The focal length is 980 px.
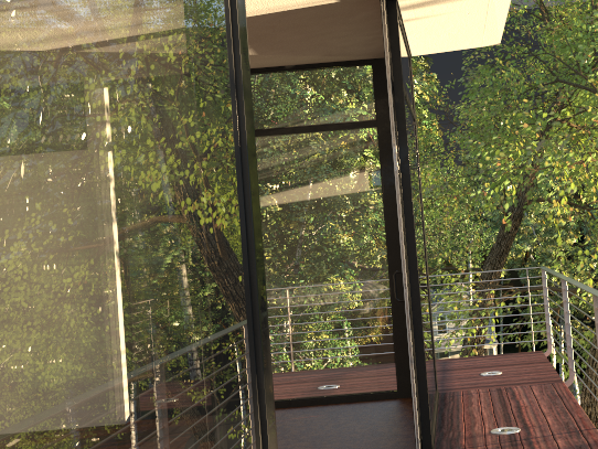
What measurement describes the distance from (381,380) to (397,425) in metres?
0.99

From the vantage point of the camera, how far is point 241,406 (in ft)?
3.25

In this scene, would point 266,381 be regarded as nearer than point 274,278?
Yes

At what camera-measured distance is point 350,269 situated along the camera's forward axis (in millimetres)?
7167

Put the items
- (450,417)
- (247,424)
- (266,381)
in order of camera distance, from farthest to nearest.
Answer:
(450,417)
(266,381)
(247,424)

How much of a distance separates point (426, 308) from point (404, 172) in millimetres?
1286

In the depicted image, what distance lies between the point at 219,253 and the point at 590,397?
911 cm

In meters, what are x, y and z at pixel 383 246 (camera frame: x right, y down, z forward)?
(0.61, 0.16, 7.13)

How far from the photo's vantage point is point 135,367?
0.69m

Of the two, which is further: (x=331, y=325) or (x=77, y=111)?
(x=331, y=325)

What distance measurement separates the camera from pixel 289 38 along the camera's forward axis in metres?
5.83

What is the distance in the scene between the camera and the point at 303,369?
23.7 feet

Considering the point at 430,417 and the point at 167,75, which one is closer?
the point at 167,75

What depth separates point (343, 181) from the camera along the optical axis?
7.18 metres

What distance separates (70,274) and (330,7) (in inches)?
191

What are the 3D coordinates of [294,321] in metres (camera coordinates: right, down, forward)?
(-0.03, 0.70, 7.23)

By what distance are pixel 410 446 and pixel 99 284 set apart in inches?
200

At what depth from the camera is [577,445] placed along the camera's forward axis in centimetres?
504

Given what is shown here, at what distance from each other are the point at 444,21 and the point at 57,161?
5.96 meters

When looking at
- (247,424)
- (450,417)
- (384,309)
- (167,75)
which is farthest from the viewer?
(384,309)

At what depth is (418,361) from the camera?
17.3 feet

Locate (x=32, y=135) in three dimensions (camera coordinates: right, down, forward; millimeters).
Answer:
(-142, -49, 557)

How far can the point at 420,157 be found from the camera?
18421mm
